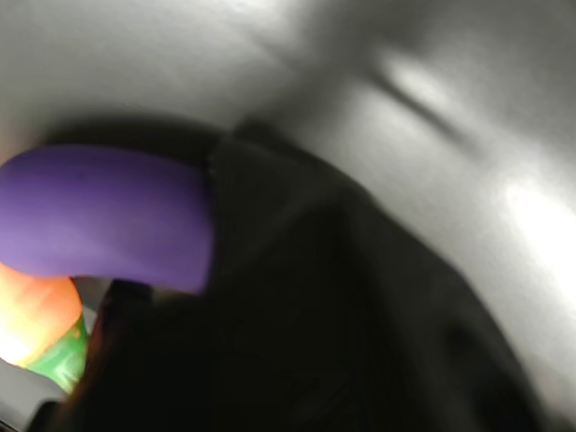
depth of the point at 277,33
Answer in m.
approx. 0.108 m
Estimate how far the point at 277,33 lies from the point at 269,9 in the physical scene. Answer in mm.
approx. 7 mm
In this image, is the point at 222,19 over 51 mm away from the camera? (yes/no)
yes
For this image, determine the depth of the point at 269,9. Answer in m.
approx. 0.104 m
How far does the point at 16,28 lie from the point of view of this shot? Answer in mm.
approx. 111 mm
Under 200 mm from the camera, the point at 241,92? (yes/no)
yes
